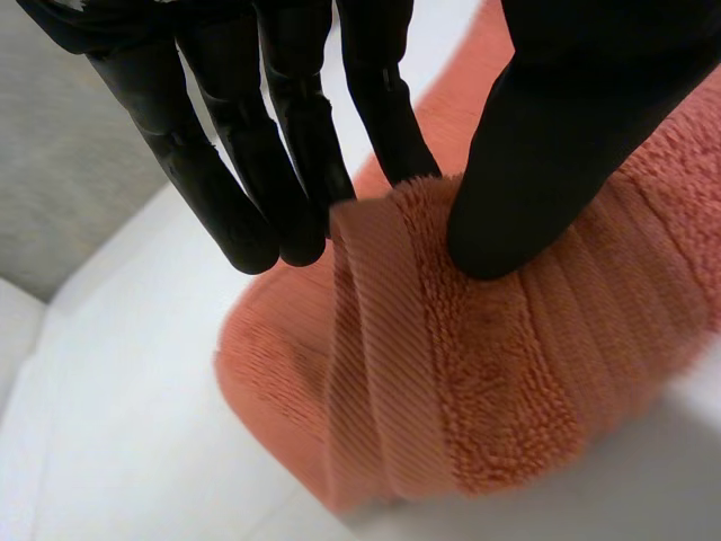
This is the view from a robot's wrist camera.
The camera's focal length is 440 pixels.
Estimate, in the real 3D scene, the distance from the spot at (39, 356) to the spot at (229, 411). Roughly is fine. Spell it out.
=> Thirty-five centimetres
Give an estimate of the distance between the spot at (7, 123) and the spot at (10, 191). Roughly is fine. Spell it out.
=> Eight centimetres
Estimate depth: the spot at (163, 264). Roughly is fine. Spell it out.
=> Forty centimetres
